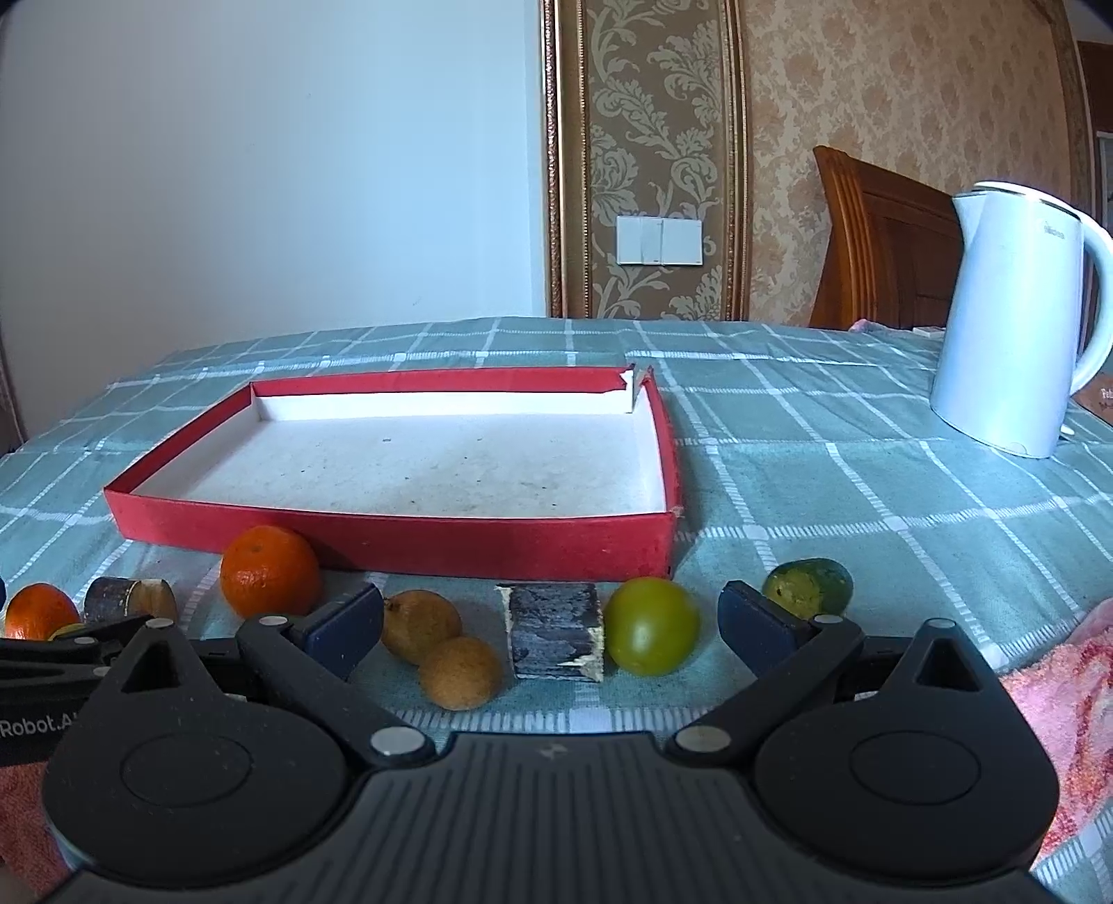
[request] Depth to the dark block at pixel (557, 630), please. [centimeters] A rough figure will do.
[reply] 16 centimeters
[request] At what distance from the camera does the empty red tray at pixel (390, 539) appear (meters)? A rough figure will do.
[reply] 0.21 meters
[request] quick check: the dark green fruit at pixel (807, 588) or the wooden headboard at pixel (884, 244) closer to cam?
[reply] The dark green fruit
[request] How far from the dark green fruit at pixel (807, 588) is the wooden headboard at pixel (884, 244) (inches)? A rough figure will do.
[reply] 45 inches
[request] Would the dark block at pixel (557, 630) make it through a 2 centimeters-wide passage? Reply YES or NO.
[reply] NO
